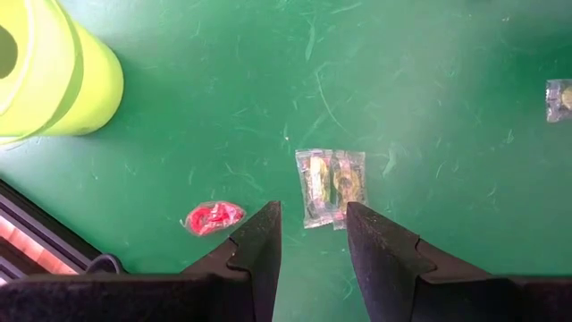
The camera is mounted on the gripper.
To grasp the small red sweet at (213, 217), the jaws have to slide left.
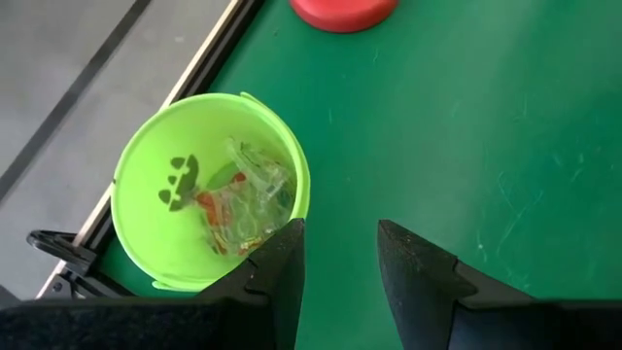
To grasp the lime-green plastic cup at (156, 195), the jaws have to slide left.
